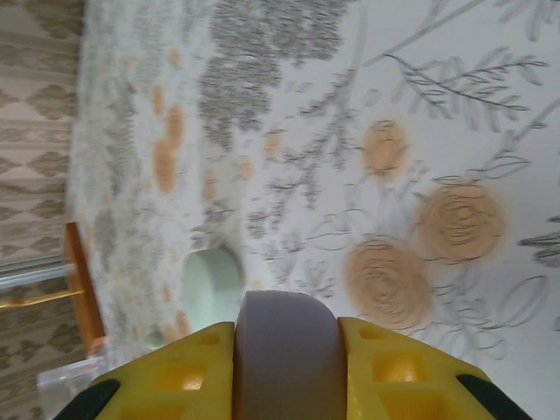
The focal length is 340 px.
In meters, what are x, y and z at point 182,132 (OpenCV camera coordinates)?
(-0.076, -0.059, 0.260)

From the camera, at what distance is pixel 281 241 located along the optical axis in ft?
0.616

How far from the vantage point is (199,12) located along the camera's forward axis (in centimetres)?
22.1

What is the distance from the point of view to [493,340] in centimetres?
11.2

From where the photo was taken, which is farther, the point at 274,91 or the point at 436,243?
the point at 274,91

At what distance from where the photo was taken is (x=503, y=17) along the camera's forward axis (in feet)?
0.325

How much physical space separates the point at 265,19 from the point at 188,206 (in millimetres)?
147

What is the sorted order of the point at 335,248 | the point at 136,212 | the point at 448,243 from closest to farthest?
the point at 448,243, the point at 335,248, the point at 136,212

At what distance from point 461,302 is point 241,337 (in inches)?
3.30

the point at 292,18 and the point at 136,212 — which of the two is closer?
the point at 292,18

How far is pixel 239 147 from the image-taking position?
207mm

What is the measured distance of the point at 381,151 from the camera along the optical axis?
5.30 inches

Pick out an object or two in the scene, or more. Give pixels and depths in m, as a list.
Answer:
- lilac case (284, 350): 0.072 m

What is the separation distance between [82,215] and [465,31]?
60.3 cm

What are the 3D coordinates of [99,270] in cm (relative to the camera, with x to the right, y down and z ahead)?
(-28.1, 9.3, 51.9)

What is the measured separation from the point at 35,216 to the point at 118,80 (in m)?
0.505

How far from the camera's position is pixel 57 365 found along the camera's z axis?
29.39 inches

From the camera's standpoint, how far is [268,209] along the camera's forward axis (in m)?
0.193
